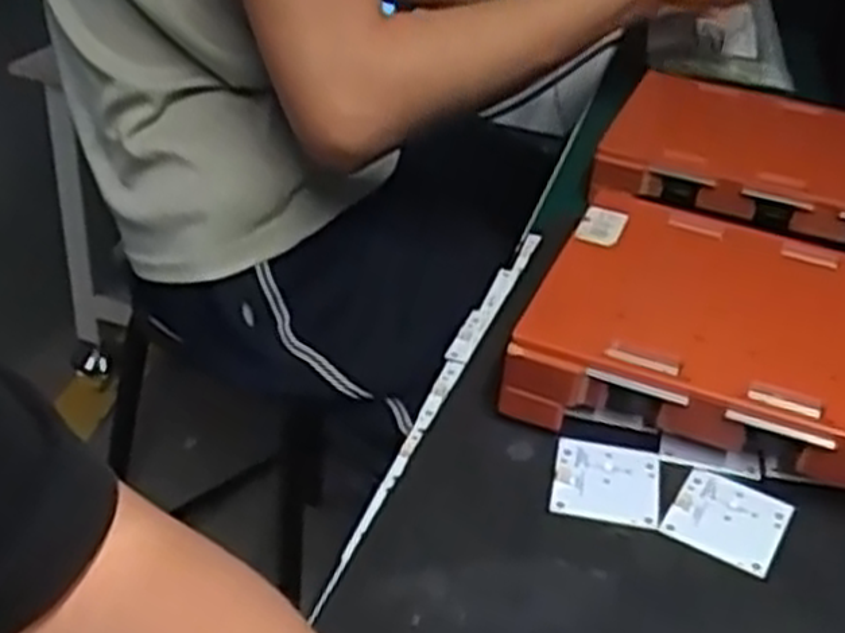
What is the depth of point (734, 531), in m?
0.42
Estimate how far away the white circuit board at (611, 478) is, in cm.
43.8
